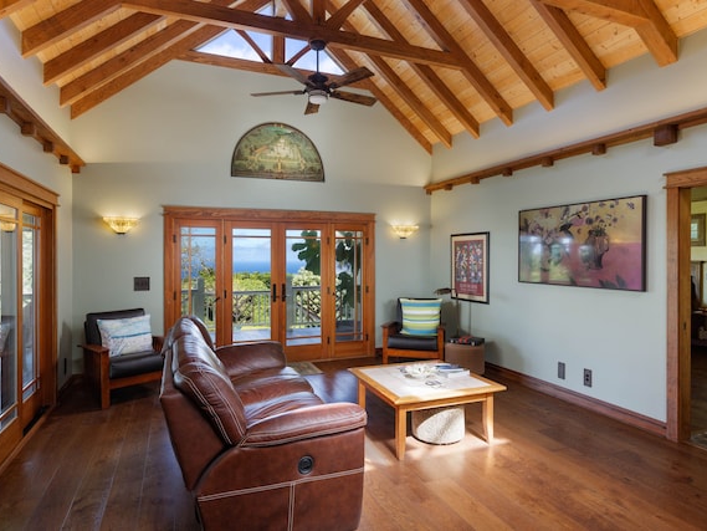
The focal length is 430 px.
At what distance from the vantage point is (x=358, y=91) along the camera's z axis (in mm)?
6271

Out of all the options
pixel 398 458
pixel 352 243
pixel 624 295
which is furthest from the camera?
pixel 352 243

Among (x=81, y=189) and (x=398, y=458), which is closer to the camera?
(x=398, y=458)

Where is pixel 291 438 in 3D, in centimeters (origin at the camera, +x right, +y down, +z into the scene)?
(-31, 86, 211)

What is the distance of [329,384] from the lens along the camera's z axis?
16.2ft

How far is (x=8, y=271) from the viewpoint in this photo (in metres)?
3.17

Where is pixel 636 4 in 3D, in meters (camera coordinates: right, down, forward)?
(2.10, -1.94, 3.24)

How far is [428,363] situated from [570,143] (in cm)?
266

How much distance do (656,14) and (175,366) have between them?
13.9 feet

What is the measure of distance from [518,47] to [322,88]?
2.11 metres

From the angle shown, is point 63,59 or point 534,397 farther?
point 534,397

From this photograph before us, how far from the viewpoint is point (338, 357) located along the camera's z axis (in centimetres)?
625

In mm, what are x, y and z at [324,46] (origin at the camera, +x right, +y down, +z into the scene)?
(-271, -2059, 4009)

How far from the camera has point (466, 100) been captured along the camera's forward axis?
18.0 feet

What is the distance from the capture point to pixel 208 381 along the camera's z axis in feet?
6.57

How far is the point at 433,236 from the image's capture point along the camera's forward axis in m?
6.74

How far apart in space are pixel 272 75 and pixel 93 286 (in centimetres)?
357

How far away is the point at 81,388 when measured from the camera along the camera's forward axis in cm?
469

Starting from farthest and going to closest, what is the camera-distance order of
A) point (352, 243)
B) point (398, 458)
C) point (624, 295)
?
point (352, 243) > point (624, 295) > point (398, 458)

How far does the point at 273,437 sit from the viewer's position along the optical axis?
2.08 meters

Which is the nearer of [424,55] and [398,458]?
[398,458]

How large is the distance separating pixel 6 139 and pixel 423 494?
12.3ft

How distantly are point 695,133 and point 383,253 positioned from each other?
152 inches
